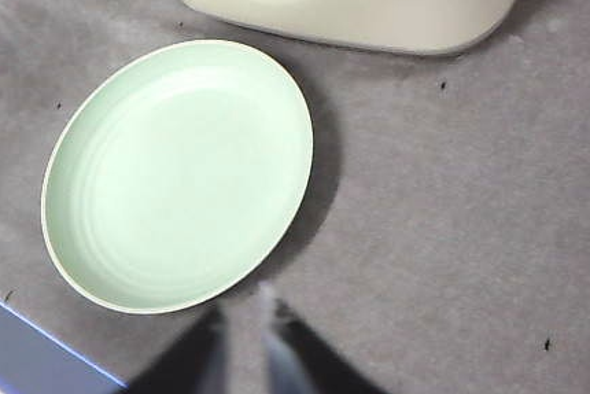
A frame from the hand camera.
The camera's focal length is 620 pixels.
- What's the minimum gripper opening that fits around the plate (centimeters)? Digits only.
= 19.8
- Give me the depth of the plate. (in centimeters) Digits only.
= 42.8
